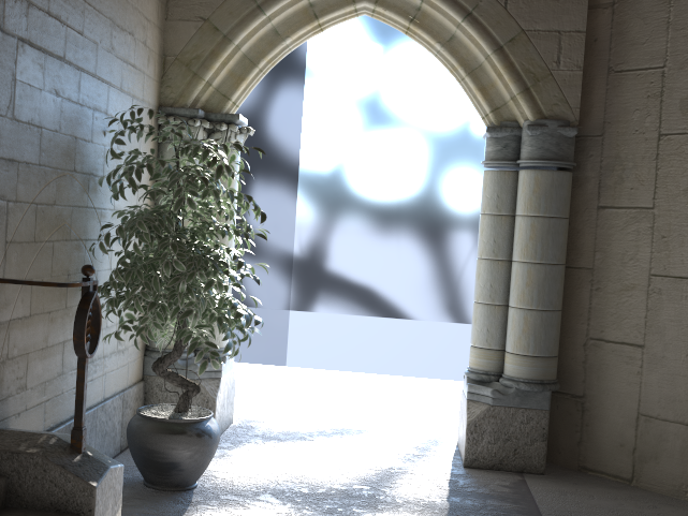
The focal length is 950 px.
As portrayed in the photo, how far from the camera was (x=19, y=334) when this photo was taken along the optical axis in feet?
10.7

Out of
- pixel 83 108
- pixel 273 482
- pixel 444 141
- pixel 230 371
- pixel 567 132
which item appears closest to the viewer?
pixel 83 108

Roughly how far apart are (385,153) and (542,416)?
8.34 feet

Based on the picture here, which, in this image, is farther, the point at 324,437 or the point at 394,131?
the point at 394,131

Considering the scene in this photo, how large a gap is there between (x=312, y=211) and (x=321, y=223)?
0.34 ft

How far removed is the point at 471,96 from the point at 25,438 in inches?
118

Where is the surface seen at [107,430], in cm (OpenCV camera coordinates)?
(-109, 80, 432)

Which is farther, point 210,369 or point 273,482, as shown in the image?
point 210,369

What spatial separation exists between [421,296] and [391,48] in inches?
68.8

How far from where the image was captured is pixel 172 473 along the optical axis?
12.9 ft

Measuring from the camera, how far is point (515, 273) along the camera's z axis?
487 cm

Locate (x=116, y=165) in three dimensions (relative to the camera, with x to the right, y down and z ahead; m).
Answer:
(-1.03, -0.42, 4.25)

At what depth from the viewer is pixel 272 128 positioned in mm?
6770

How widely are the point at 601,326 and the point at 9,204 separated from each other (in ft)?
10.0

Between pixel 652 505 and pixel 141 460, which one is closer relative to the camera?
pixel 141 460

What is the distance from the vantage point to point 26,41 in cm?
316

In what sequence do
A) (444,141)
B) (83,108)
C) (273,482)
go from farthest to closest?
(444,141) → (273,482) → (83,108)

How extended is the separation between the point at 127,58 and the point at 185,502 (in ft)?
6.56

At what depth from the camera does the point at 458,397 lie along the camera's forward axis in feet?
23.0

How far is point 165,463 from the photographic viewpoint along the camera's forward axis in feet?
12.8

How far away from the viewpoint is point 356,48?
6.72 metres

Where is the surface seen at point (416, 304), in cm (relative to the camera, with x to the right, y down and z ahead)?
(51, 32, 673)

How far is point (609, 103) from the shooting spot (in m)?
4.92
